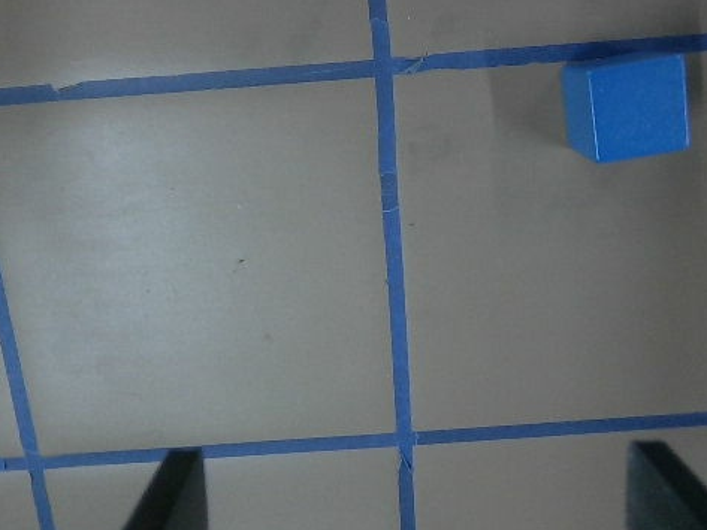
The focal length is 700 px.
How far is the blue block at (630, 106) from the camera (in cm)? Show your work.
Physical size: about 6.4 cm
Edges: (565, 113), (687, 101)
Size in the image = sqrt((687 - 565)^2 + (113 - 101)^2) = 123 px
Depth = focal length * physical size / size in the image = 700 * 6.4 / 123 = 36.4 cm
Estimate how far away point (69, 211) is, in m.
0.415
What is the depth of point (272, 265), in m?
0.422
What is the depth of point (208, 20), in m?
0.388
